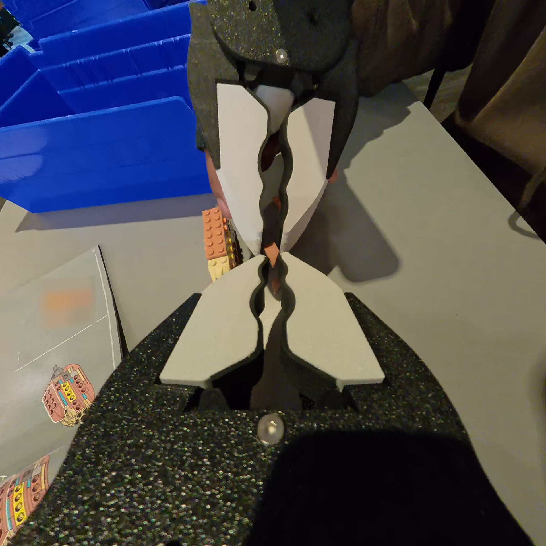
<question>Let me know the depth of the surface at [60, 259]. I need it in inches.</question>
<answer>Approximately 10.0 inches</answer>
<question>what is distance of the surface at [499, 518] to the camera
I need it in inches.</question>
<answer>Approximately 1.6 inches</answer>
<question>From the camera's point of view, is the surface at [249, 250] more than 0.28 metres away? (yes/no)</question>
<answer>No</answer>
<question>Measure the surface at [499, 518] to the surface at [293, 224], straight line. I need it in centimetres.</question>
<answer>Approximately 12.6 centimetres</answer>
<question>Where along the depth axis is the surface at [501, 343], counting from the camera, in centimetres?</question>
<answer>Approximately 15.2 centimetres</answer>
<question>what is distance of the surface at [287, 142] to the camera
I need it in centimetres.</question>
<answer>Approximately 12.9 centimetres</answer>
